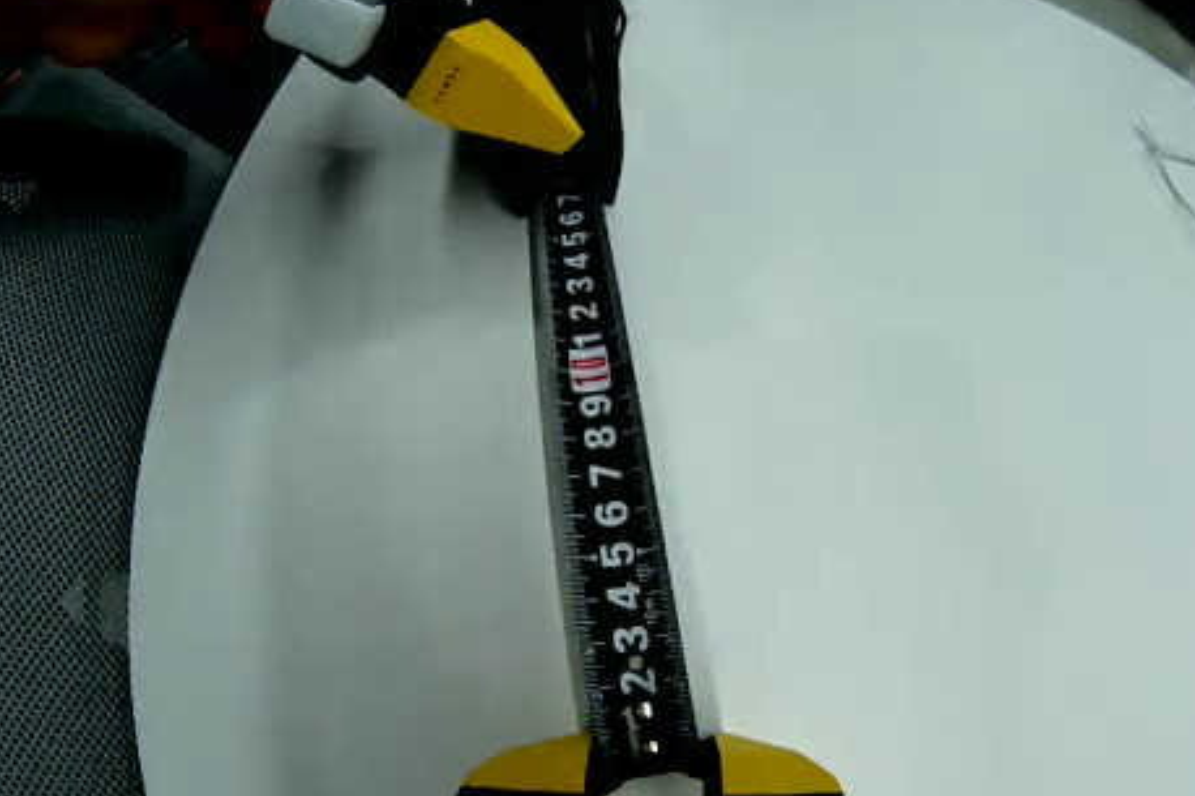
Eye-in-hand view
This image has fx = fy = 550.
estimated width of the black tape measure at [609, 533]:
22 mm
